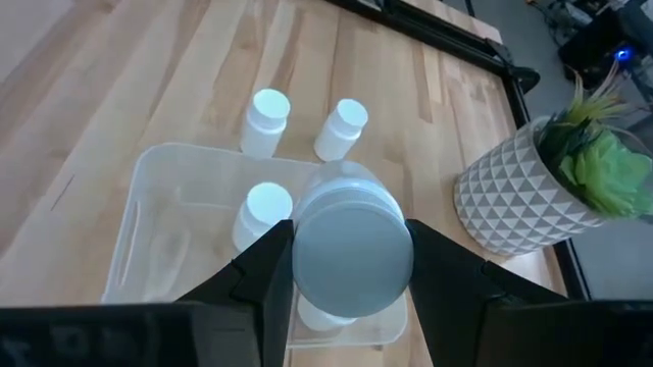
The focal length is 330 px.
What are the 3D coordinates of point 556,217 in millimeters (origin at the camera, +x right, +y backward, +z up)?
(235, -334, -37)

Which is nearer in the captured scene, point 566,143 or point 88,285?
point 88,285

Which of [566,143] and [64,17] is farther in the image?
[64,17]

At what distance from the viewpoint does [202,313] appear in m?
0.039

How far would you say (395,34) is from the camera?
0.588m

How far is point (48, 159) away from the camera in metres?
0.280

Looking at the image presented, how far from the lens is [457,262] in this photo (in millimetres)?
77

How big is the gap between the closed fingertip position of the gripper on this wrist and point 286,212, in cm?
15.0

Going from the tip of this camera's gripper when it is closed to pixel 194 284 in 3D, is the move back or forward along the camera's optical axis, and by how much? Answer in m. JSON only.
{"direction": "forward", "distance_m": 0.166}

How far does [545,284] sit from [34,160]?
0.567 m

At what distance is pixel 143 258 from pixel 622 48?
3.857 metres

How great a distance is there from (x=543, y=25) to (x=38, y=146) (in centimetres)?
424.9

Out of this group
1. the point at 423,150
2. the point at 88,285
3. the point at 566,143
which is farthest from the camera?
the point at 423,150

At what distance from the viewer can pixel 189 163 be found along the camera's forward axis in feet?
0.870

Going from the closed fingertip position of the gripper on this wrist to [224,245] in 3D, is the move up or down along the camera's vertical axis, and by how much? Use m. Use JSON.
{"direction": "down", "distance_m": 0.039}

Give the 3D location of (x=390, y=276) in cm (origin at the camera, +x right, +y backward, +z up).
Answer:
(1.9, -9.6, -2.8)

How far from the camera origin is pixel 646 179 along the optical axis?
0.321 m

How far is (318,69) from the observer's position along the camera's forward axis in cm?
46.8

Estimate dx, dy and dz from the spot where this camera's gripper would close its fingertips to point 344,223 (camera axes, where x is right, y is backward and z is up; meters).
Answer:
(-0.005, 0.015, 0.007)

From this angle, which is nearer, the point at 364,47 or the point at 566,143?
the point at 566,143

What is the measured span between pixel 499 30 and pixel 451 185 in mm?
3168

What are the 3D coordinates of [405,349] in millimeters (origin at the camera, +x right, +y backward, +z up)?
(77, -314, -159)

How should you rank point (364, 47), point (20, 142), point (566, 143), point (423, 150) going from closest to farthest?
point (20, 142)
point (566, 143)
point (423, 150)
point (364, 47)

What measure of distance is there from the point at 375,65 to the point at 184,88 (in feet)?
0.958

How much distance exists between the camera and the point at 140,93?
0.345 meters

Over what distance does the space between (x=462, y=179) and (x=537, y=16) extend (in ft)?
13.144

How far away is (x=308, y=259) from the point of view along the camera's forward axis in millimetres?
95
